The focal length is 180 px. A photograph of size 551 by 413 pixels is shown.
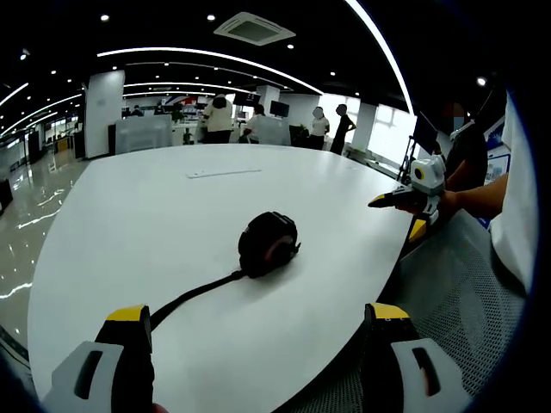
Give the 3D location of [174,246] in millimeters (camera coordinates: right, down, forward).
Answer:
(-150, 48, 276)

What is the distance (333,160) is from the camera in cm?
131.7

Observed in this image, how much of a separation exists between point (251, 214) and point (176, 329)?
283 mm

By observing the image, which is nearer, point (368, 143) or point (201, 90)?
point (368, 143)

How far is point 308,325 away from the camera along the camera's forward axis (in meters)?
0.196

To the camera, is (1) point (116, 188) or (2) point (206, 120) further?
(2) point (206, 120)

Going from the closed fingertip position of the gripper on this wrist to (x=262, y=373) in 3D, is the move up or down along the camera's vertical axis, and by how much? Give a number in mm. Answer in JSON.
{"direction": "down", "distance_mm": 102}

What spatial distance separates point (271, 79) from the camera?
16.113 feet

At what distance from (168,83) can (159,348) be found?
7.391 meters

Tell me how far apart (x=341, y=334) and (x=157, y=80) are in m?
7.402

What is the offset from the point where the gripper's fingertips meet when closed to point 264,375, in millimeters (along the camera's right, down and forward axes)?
(-3, 104, 21)

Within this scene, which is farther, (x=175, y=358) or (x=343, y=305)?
(x=343, y=305)

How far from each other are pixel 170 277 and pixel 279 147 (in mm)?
1293

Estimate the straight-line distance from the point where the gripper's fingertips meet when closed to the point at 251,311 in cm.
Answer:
10.9

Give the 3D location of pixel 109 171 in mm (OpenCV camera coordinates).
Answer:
(-613, -183, 515)

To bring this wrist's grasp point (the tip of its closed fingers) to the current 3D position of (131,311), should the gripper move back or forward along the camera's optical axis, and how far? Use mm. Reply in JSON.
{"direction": "back", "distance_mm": 48}

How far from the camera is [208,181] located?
531mm

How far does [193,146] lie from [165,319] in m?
1.017

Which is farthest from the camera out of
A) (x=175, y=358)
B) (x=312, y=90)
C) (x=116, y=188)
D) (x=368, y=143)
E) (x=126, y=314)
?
(x=312, y=90)

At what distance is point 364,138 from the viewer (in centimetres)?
461.5

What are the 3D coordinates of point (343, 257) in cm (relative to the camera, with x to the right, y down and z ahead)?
(15.0, 7.6, 32.2)

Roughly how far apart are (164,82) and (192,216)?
707.8 centimetres

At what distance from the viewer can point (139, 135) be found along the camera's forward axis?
1.008m

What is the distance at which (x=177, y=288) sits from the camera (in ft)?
0.694

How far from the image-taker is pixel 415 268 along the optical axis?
262 millimetres

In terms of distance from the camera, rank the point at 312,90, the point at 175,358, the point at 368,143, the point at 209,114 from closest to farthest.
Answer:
the point at 175,358 → the point at 209,114 → the point at 368,143 → the point at 312,90

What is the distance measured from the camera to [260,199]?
0.477 meters
